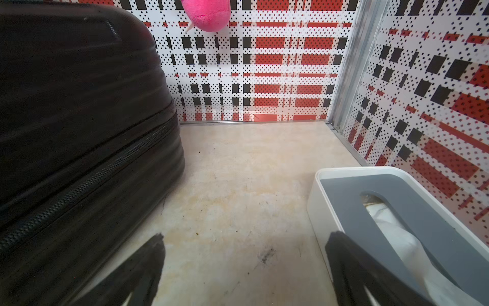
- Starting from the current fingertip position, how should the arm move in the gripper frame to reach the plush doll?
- left: 2.4 inches, up: 6.0 inches and forward: 11.4 inches
